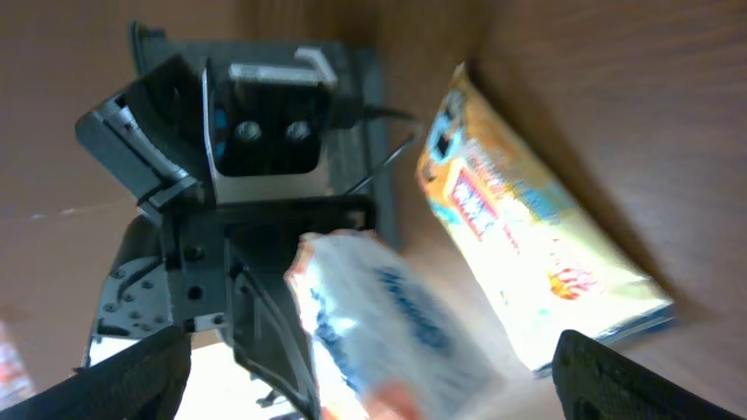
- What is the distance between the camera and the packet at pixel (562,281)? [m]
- 0.24 m
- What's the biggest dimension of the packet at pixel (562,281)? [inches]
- 8 in
